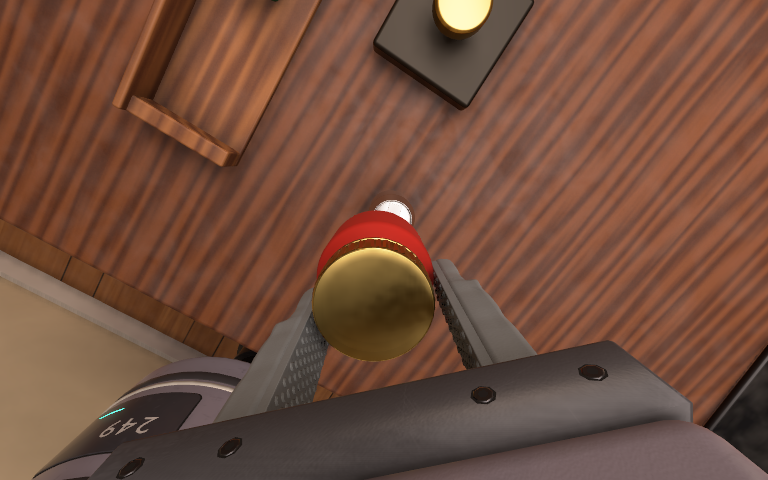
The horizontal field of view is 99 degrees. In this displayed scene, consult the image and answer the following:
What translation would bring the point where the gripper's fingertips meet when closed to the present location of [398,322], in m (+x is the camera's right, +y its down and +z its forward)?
(0.008, 0.004, -0.047)

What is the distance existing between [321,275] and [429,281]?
0.143 ft

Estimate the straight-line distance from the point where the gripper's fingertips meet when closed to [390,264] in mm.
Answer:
56

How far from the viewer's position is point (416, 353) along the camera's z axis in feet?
1.59

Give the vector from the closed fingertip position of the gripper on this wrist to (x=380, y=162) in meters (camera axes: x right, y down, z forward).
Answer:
(-0.003, -0.129, 0.238)

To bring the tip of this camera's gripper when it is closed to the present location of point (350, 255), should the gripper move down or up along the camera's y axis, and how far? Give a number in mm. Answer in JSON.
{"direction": "up", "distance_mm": 24}

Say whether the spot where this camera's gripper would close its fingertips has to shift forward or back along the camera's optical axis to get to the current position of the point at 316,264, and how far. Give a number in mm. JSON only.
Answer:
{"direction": "forward", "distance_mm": 269}

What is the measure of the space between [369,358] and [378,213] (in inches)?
3.21

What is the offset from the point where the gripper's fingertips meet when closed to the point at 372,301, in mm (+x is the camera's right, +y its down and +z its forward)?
(-3, -5, -49)

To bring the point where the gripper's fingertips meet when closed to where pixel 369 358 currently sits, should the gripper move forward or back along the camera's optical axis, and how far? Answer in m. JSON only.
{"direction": "back", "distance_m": 0.043}

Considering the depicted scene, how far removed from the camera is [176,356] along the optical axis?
1.30 m

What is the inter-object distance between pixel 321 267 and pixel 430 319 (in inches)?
2.32

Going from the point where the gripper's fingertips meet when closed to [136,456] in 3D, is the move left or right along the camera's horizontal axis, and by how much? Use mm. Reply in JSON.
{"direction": "left", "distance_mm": 50}

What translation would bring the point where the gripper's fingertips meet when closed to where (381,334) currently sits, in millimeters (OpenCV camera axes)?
(0, 10, -46)

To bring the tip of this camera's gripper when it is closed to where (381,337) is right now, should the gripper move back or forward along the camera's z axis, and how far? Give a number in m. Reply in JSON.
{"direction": "back", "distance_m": 0.045}

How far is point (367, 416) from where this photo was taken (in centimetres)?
6.4

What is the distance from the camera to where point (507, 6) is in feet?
1.17

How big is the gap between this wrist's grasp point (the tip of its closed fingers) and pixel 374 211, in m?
0.05

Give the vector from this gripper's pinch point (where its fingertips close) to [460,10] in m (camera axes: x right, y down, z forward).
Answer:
(0.074, -0.246, 0.128)

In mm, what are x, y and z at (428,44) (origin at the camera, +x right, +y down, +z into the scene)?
(49, -215, 363)
